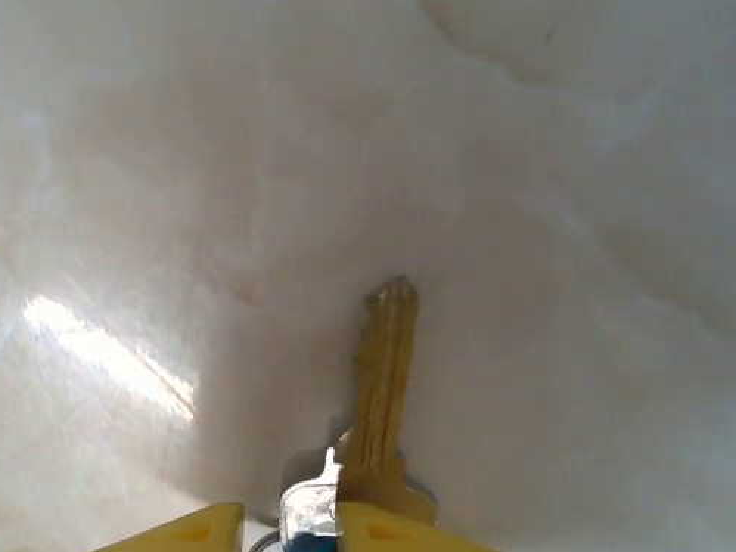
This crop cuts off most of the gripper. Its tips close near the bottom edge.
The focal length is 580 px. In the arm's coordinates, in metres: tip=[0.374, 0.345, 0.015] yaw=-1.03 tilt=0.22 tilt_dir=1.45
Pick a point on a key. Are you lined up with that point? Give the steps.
Key: at (384, 380)
Going straight down, the gripper lands at: (294, 519)
Offset right in the picture ≈ 0.013 m
Offset up in the picture ≈ 0.026 m
Picture right, in the arm's axes = (cos(yaw), sin(yaw)) = (cos(-1.03), sin(-1.03)) = (0.515, -0.857)
Picture up, in the arm's axes = (-sin(yaw), cos(yaw)) = (0.857, 0.515)
Move = offset right · picture right + offset up · picture up = 0.013 · (0.515, -0.857) + 0.026 · (0.857, 0.515) = (0.029, 0.002) m
Goal = tip + move = (0.374, 0.345) + (0.029, 0.002) = (0.403, 0.347) m
Length of the move = √(0.029² + 0.002²) = 0.029 m
Lined up (within 0.02 m)? 0.029 ≥ 0.02, so no
